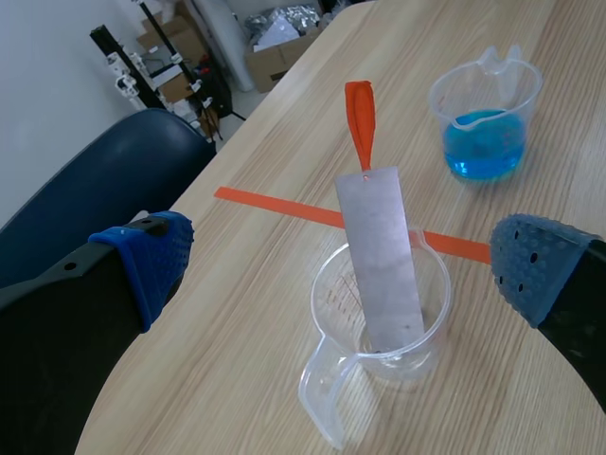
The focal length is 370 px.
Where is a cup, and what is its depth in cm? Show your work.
Pixel: (483, 101)
Opposite edges: (476, 61), (509, 170)
Size in pixels = √((509 − 476)² + (170 − 61)²) = 114 px
Real size ≈ 11.0 cm
Depth = focal length × real size / size in pixels = 370 × 11.0 / 114 = 35.7 cm
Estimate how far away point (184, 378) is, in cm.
35.9
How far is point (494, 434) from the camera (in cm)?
24.5
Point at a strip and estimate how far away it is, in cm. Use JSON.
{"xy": [457, 246], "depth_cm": 34.1}
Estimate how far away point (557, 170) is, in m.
0.35
